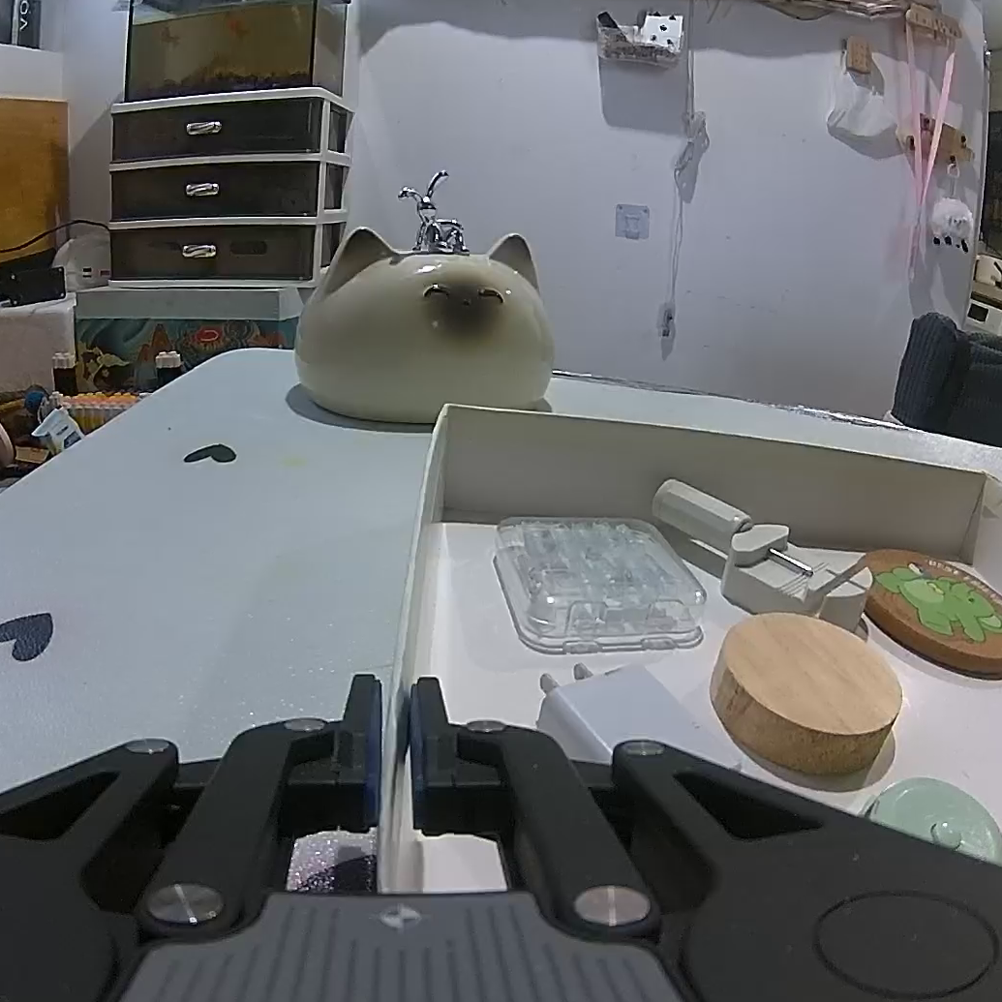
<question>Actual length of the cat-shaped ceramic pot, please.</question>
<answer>16.6 centimeters</answer>
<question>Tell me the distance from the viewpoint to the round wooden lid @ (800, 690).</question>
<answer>19.8 centimeters</answer>
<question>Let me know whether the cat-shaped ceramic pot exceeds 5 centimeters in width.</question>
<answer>yep</answer>
